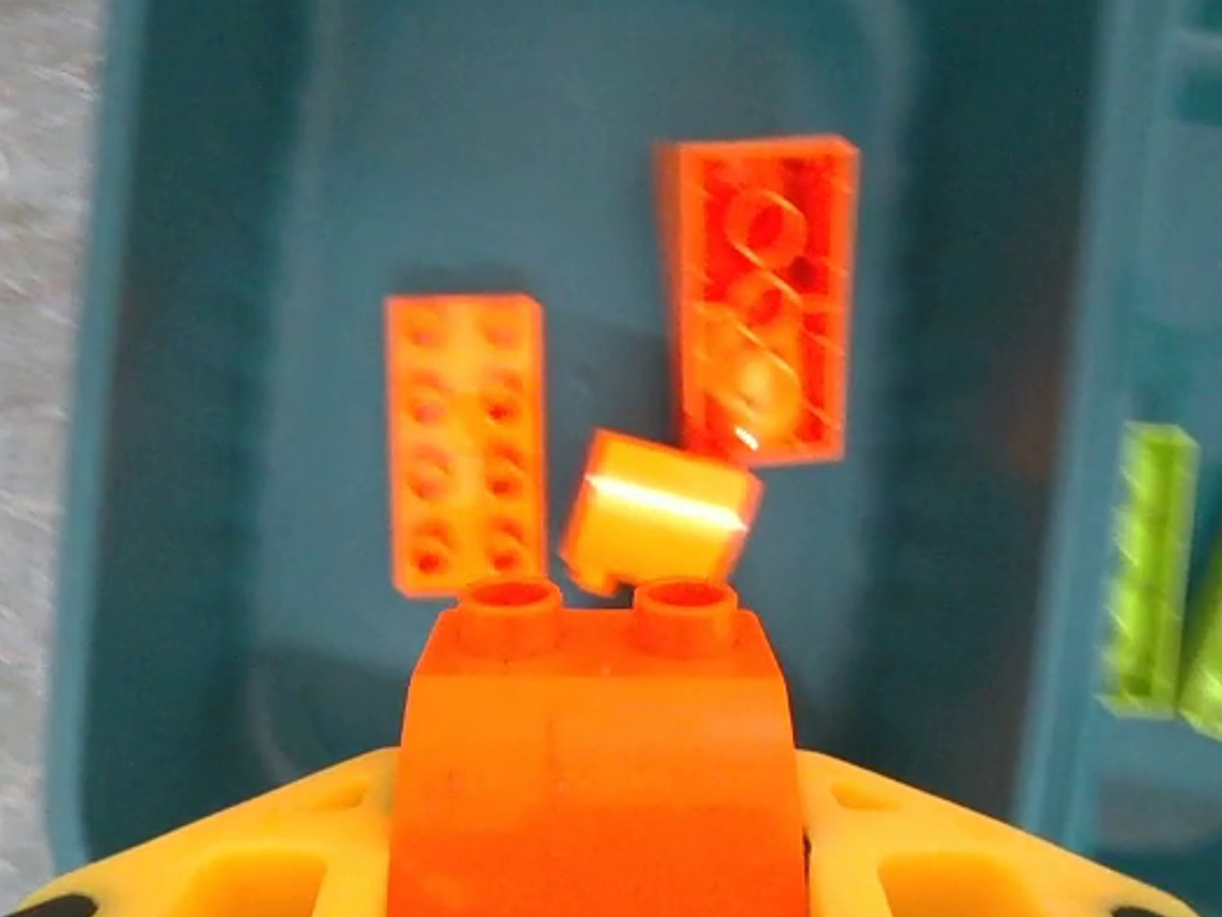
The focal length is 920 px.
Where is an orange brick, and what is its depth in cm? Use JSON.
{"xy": [598, 719], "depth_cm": 7.2}
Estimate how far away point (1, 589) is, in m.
0.204
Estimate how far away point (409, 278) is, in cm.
20.5
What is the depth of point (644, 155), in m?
0.208
